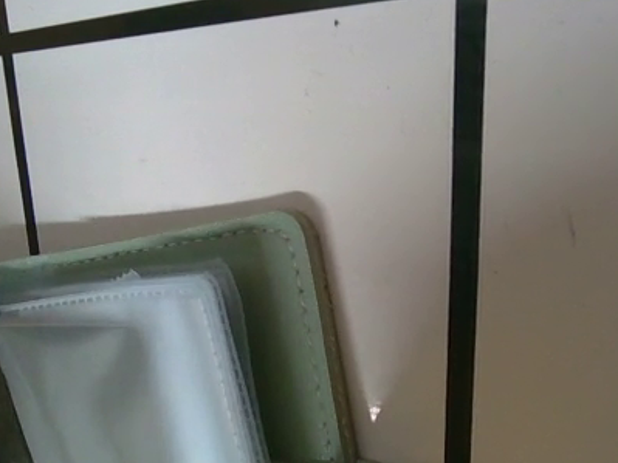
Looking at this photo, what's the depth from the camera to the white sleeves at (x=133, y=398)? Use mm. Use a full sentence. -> The estimated depth of the white sleeves at (x=133, y=398) from the camera is 101 mm.
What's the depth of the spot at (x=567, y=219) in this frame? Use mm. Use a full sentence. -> The spot at (x=567, y=219) is at a depth of 70 mm.
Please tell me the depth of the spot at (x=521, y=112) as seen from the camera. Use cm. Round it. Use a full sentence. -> The z-distance from the camera to the spot at (x=521, y=112) is 7 cm.
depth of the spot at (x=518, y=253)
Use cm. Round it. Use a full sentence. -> From the viewpoint of this photo, the spot at (x=518, y=253) is 7 cm away.
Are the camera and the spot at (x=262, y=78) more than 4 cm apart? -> Yes
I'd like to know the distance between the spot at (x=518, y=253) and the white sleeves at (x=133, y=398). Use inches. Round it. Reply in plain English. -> Straight-line distance, the spot at (x=518, y=253) to the white sleeves at (x=133, y=398): 3 in.
